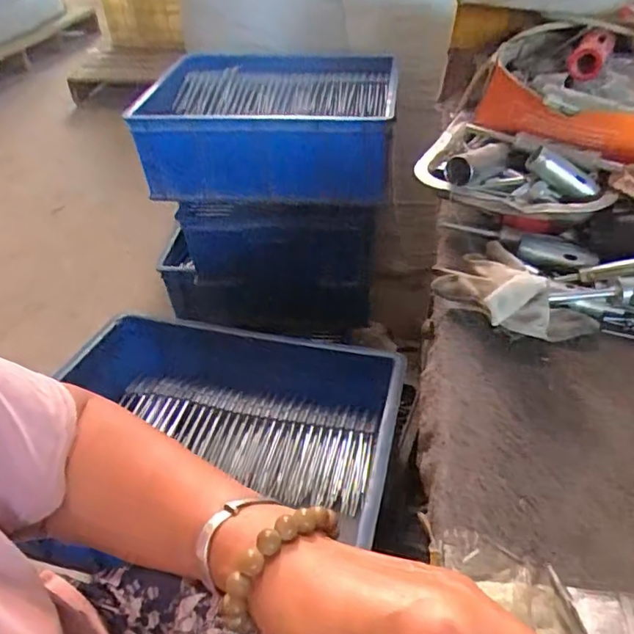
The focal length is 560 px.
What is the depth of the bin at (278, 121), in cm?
93.3
